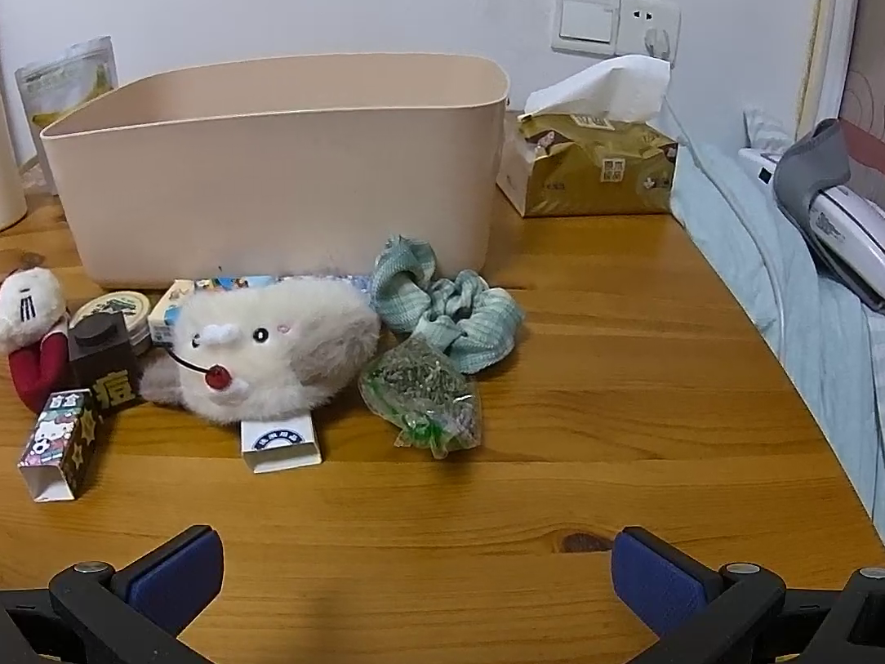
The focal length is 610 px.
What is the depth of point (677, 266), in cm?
40.7
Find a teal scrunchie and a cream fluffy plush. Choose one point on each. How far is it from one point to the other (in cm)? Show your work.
Teal scrunchie: pixel (448, 305), depth ≈ 32.6 cm
Cream fluffy plush: pixel (267, 348), depth ≈ 24.7 cm
Offset across the image ≈ 8.3 cm
Depth offset = 32.6 - 24.7 = 7.9 cm
Total distance = sqrt(offset across the image^2 + depth offset^2) = sqrt(8.3^2 + 7.9^2) = 11.5 cm
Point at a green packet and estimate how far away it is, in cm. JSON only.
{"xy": [422, 401], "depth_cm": 24.9}
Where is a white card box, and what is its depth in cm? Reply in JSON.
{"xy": [280, 445], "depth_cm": 25.1}
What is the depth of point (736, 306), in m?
0.369
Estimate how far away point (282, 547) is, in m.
0.228
